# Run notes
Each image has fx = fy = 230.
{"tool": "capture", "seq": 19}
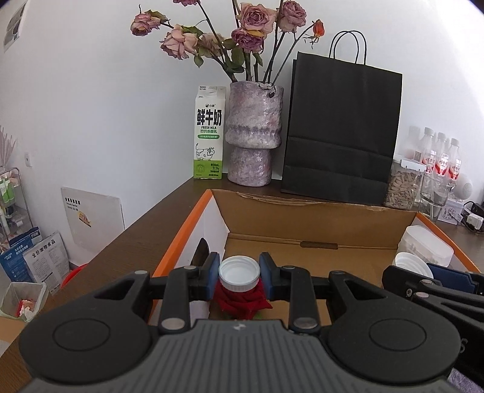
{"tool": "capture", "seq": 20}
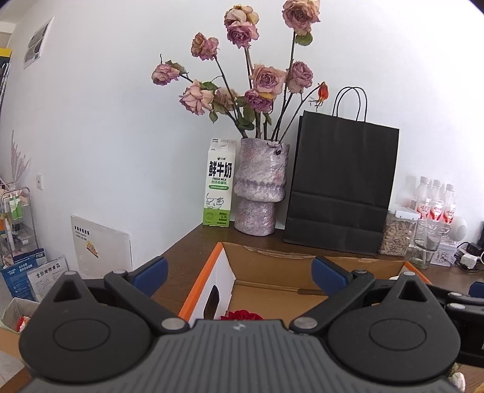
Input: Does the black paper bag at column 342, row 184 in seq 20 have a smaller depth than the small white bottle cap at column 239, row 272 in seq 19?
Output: no
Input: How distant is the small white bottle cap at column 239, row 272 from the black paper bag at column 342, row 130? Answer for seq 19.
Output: 43.4 cm
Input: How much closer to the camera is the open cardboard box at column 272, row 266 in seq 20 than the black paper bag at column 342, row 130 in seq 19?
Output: 10.4 cm
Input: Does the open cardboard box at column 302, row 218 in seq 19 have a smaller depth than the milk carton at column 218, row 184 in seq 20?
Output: yes
